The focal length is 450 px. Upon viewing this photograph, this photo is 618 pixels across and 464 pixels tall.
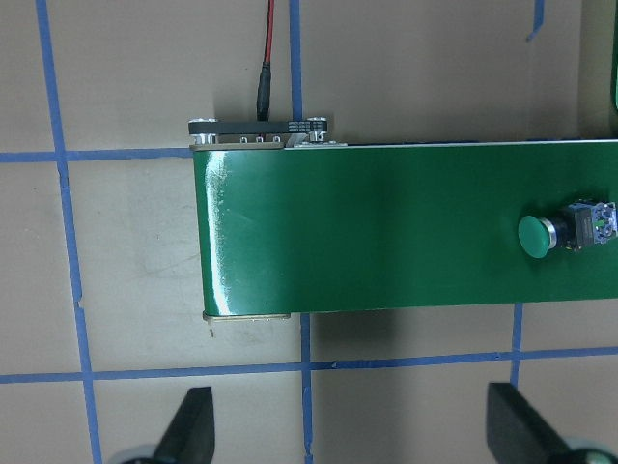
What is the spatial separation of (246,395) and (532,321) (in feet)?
1.092

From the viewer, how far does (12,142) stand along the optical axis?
0.442 metres

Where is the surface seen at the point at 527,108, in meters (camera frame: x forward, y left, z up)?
(0.463, -0.223, 0.129)

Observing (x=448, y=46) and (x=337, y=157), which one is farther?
(x=448, y=46)

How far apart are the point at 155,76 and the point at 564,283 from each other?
1.447 ft

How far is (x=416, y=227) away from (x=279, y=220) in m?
0.124

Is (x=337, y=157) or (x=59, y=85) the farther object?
(x=59, y=85)

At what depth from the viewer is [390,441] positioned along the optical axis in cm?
52.4

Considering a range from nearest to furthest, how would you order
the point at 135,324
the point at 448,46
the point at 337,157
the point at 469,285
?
the point at 337,157 → the point at 469,285 → the point at 448,46 → the point at 135,324

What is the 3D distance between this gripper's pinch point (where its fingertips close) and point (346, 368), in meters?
0.357

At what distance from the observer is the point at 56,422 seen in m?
0.499

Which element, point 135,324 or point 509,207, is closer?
point 509,207

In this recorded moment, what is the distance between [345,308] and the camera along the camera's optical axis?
415 millimetres

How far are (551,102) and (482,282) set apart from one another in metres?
0.207

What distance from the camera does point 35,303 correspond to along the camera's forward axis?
0.472 meters

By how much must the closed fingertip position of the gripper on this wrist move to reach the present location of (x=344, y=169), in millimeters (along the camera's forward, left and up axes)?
(233, -16, 114)

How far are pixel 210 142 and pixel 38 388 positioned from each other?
1.124 feet

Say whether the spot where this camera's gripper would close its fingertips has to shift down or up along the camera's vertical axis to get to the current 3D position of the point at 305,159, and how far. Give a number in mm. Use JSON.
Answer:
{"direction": "up", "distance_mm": 122}

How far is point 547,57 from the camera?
454 millimetres

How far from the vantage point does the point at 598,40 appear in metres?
0.453

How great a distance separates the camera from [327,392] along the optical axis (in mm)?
508

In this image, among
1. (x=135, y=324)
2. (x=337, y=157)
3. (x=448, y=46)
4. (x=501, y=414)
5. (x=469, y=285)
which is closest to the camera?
(x=501, y=414)

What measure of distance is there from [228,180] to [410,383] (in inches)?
12.23

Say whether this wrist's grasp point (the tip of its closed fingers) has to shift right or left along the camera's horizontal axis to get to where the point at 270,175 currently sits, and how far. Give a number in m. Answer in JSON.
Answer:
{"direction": "left", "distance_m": 0.048}

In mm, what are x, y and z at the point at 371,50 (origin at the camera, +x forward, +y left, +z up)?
(444, -59, 182)

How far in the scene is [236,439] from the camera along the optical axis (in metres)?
0.514

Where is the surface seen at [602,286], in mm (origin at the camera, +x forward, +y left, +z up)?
(429, -279, -51)
